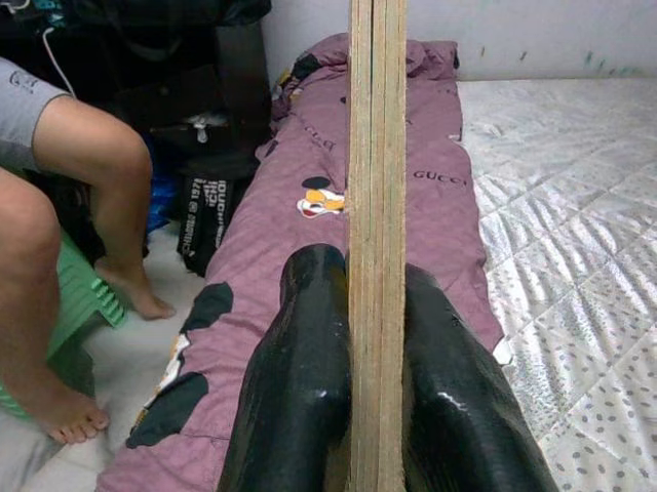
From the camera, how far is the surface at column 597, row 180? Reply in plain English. The photo places the surface at column 597, row 180 at a depth of 779mm.
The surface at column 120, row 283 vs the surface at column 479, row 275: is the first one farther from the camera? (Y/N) Y
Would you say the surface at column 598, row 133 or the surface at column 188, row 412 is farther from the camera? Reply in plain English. Looking at the surface at column 598, row 133 and the surface at column 188, row 412, the one further back is the surface at column 598, row 133.
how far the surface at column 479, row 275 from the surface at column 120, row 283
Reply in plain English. The segment joining the surface at column 479, row 275 and the surface at column 120, row 283 has a length of 839mm.
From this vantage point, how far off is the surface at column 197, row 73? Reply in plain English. From the lens, the surface at column 197, row 73 is about 1023mm away.
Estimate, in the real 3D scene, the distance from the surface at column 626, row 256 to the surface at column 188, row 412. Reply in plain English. The surface at column 626, row 256 and the surface at column 188, row 412 are 637mm apart.
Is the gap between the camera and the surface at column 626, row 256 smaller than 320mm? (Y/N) N
